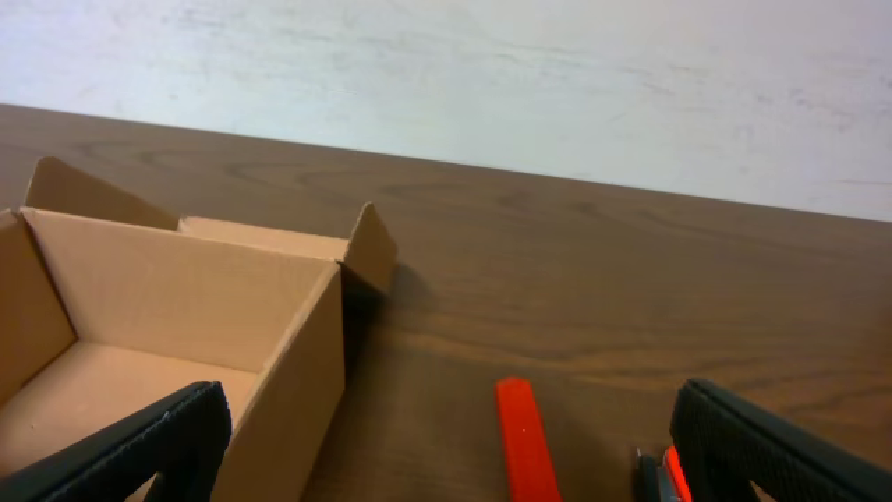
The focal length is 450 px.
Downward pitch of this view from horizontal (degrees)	34°
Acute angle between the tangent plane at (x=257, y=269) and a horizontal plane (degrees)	87°
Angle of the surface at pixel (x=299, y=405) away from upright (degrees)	1°
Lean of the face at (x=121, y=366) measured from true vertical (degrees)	90°
